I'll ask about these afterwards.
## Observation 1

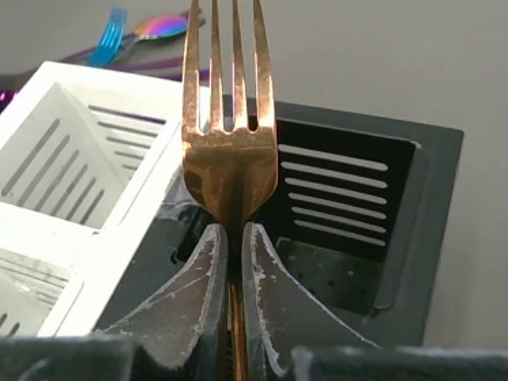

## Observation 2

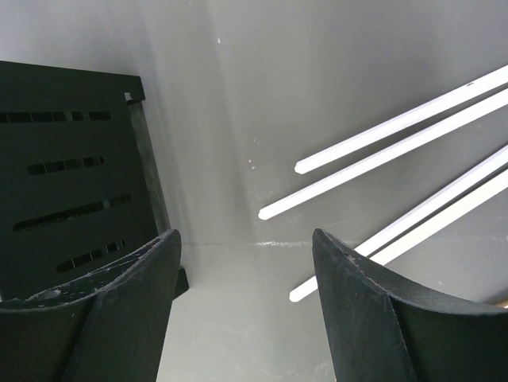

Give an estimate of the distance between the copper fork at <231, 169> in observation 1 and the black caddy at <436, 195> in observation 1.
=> 9.7 cm
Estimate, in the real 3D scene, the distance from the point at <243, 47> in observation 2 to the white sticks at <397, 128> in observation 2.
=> 11.0 cm
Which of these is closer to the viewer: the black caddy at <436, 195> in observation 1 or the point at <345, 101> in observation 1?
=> The black caddy at <436, 195> in observation 1
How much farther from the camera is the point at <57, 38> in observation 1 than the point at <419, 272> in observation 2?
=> 34.6 cm
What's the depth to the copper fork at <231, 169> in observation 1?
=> 13.0 cm
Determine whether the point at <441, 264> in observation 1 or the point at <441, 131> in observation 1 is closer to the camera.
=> The point at <441, 131> in observation 1
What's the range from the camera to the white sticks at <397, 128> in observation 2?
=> 16.4 cm
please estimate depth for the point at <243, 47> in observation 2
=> 20.2 cm
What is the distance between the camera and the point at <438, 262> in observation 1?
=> 18.1 cm
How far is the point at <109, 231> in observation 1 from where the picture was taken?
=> 21.1 cm
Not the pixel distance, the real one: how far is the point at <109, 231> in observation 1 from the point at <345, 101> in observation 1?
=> 24.7 cm
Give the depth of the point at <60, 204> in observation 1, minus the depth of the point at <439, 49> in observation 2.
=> 15.2 cm
